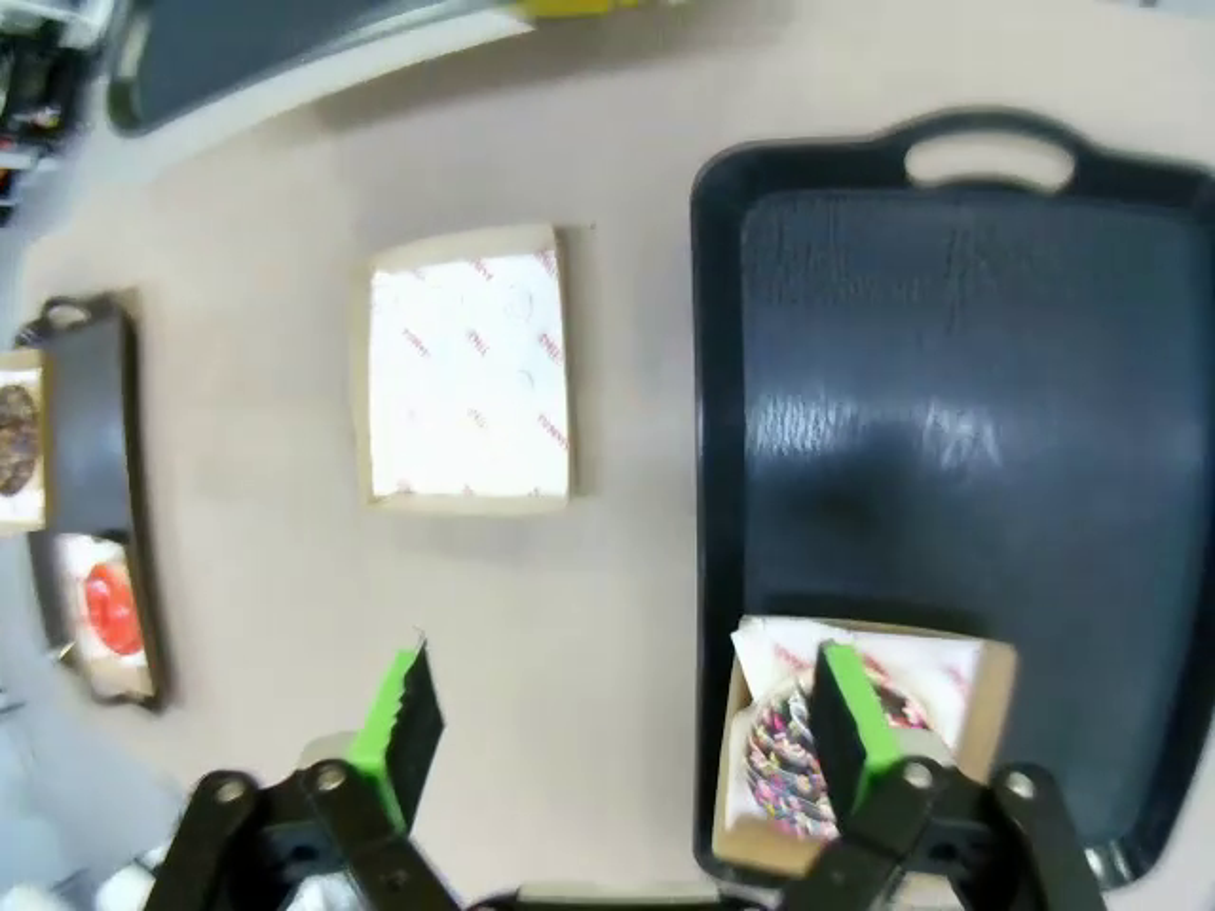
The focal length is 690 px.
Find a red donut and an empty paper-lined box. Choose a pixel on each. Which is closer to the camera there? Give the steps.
Red donut: pixel (107, 608), depth: about 50.9 cm
Empty paper-lined box: pixel (469, 371), depth: about 38.1 cm
Comparison: 38.1 < 50.9
Answer: empty paper-lined box
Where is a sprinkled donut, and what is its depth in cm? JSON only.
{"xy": [781, 754], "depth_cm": 30.6}
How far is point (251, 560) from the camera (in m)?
0.470
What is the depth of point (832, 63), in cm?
29.0
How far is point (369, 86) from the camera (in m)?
0.384
